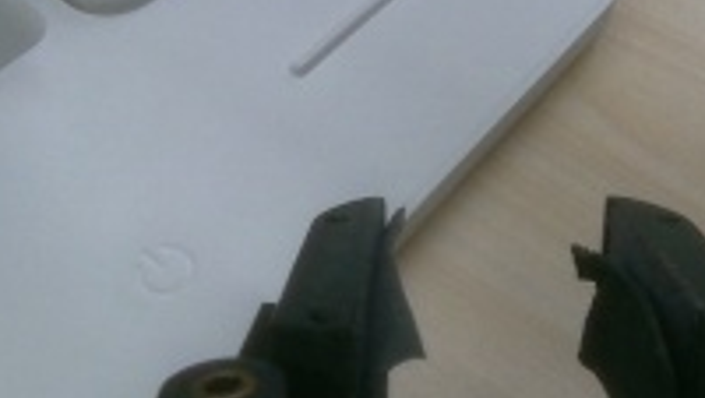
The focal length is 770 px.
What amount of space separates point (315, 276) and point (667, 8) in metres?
0.147

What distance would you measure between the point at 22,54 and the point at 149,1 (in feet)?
0.092

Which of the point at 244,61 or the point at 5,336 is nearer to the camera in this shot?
the point at 5,336

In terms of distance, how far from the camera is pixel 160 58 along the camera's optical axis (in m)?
0.164

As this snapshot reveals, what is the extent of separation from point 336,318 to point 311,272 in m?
0.010

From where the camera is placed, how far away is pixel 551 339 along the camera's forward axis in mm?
143

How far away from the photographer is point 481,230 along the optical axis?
0.513 ft

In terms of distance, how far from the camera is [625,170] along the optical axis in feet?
0.533

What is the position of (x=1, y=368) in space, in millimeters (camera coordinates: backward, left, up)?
(-132, 58, -28)

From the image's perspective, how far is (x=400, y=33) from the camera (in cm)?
16.6

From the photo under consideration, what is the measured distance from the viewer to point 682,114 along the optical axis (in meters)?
0.170

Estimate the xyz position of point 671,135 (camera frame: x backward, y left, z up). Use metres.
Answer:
(-0.167, -0.072, 0.014)

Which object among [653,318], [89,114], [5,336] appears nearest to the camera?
[653,318]

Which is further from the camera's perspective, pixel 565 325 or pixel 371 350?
pixel 565 325

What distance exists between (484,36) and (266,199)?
6.0 centimetres

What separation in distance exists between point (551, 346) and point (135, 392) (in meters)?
0.074

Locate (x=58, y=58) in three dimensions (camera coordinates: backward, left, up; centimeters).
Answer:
(-16.4, 6.0, 2.9)

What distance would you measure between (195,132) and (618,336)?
0.324 ft

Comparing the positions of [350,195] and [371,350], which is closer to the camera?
[371,350]

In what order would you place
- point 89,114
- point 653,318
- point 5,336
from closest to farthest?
1. point 653,318
2. point 5,336
3. point 89,114

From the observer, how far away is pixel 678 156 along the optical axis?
164 millimetres

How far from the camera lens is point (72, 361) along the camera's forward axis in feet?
0.434

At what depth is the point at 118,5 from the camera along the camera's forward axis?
17.0cm
